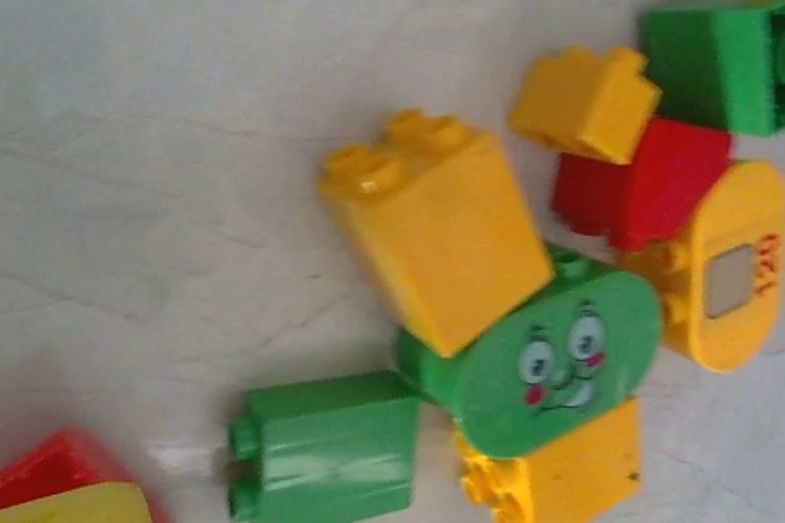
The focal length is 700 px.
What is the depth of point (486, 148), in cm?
14.0
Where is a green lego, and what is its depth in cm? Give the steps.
Position in the image: (323, 449)
Edge pixels: (232, 470), (415, 443)
Span in pixels = sqrt((415 - 232)^2 + (470 - 443)^2) = 185 px
True span ≈ 4.3 cm
Depth = focal length * true span / span in pixels = 700 * 4.3 / 185 = 16.3 cm
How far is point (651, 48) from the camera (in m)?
0.191
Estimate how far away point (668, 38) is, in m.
0.184
